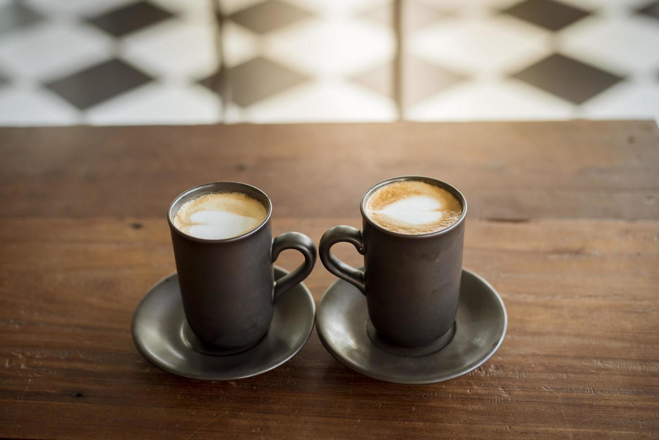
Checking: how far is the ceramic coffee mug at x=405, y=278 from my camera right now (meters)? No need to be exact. 0.66 m
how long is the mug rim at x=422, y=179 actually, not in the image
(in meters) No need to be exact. 0.08 m
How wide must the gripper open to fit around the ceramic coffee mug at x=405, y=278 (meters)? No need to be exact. 0.07 m
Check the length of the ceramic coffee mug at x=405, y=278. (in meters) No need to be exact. 0.12 m
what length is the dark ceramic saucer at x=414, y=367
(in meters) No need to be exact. 0.13 m
